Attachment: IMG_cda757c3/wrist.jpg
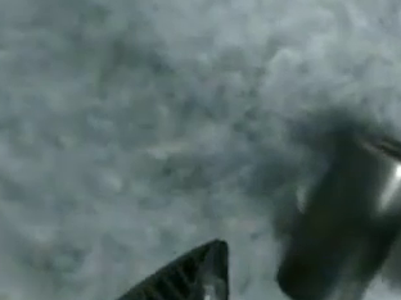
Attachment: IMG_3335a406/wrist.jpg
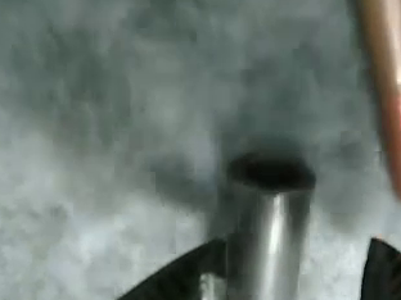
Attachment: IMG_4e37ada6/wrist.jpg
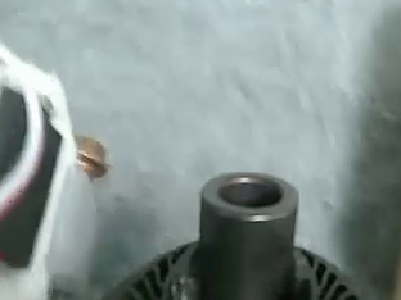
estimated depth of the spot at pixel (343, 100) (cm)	23.6
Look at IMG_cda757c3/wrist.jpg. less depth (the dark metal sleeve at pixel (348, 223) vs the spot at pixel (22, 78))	dark metal sleeve at pixel (348, 223)
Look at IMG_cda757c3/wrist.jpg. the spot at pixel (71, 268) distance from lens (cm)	14.0
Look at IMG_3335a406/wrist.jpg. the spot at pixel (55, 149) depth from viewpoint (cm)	12.8
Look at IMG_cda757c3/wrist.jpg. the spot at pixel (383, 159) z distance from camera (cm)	10.3
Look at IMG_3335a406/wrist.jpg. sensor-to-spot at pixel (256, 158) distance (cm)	12.2
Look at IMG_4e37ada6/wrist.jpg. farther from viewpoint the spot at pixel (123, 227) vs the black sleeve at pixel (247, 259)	spot at pixel (123, 227)
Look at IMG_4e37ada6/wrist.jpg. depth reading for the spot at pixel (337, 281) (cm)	11.0
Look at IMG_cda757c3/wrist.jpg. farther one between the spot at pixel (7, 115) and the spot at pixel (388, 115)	spot at pixel (7, 115)
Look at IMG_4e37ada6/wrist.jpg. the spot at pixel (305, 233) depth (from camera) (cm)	20.1
